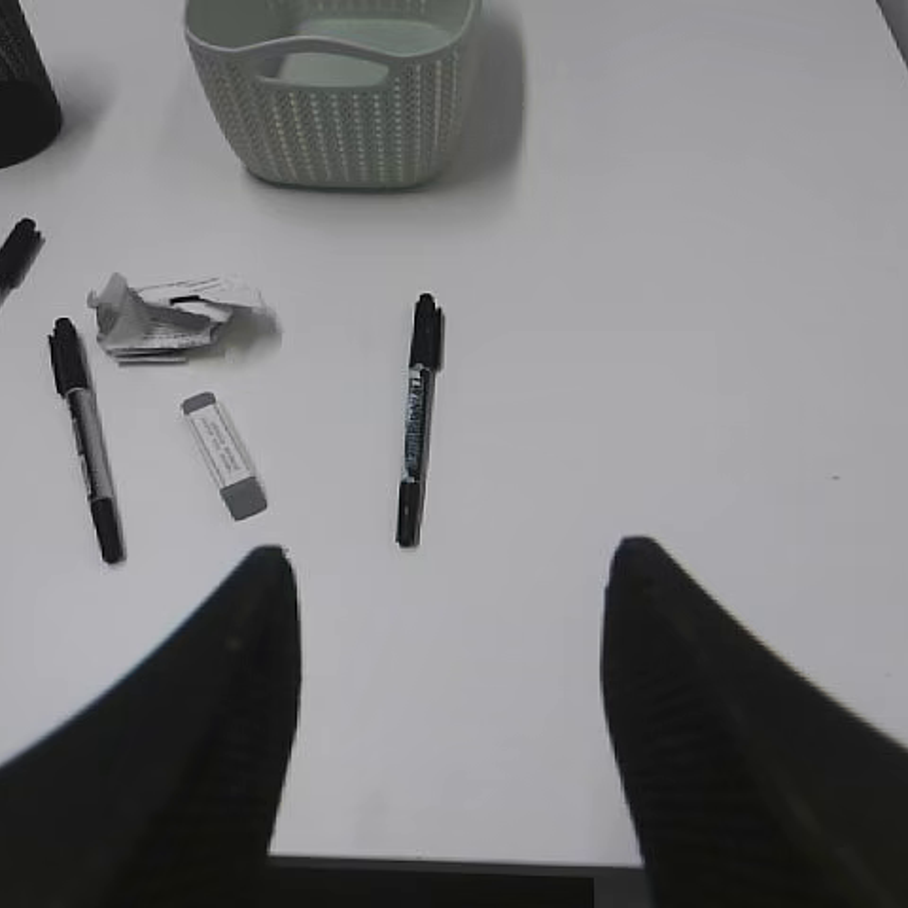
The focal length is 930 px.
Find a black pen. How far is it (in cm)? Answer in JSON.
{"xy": [430, 320], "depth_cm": 44.4}
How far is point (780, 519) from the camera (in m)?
0.39
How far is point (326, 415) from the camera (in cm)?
42.0
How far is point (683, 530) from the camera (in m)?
0.38
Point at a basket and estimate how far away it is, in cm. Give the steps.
Pixel: (333, 93)
Opposite edges: (207, 94), (468, 94)
Apparent size = 468 - 207 = 261 px
Real size: about 13.2 cm
Depth = focal length * real size / apparent size = 930 * 13.2 / 261 = 47.0 cm
